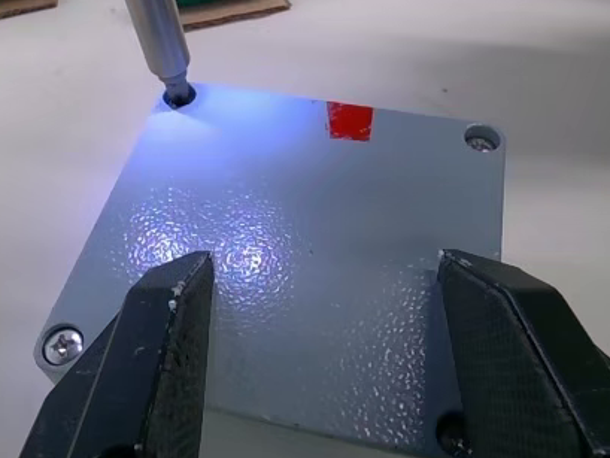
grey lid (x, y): 302,237
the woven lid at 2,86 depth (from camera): not found
